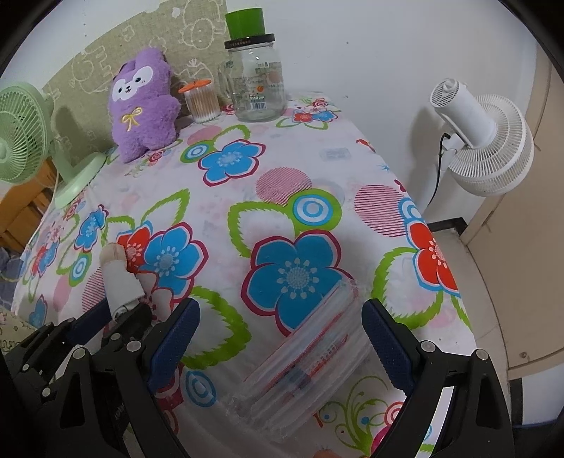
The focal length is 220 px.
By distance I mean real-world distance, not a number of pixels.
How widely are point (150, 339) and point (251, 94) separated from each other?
12.34 inches

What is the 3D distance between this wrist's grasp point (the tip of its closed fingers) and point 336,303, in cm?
3.6

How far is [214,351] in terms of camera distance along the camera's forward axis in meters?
0.126

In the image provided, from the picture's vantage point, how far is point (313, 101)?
33.8cm

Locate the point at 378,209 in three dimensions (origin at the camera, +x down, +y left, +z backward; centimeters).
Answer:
(-2.9, -8.8, -17.9)

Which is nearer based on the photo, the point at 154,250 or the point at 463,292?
the point at 154,250

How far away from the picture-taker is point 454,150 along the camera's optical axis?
1.129ft

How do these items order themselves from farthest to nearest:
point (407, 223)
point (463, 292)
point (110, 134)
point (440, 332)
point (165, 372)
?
point (463, 292)
point (110, 134)
point (407, 223)
point (440, 332)
point (165, 372)

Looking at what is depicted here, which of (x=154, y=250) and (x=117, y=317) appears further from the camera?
(x=154, y=250)

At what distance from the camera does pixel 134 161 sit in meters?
0.298

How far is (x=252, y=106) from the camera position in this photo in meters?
0.275

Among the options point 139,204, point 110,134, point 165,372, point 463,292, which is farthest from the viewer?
point 463,292

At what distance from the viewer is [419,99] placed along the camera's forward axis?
0.392 m

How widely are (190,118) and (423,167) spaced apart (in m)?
0.700

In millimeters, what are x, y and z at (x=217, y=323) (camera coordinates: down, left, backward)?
(56, 43, -138)

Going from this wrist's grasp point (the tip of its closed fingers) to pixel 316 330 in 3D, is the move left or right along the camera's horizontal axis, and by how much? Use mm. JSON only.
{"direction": "right", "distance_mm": 21}

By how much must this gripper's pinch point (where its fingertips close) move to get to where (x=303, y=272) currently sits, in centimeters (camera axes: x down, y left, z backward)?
(-1.4, -1.6, -2.4)

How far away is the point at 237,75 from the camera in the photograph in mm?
240

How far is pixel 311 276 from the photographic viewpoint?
151 mm

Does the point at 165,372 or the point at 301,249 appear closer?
the point at 165,372

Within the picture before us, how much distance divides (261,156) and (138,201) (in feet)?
0.536

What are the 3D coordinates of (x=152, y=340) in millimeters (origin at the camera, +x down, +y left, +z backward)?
(41, 53, -72)

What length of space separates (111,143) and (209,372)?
560mm

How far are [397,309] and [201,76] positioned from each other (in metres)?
0.488

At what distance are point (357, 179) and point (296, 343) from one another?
0.534 ft

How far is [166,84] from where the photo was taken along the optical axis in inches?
10.29

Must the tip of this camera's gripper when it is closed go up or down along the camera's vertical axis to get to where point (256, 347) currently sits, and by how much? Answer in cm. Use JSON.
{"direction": "down", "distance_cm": 3.1}
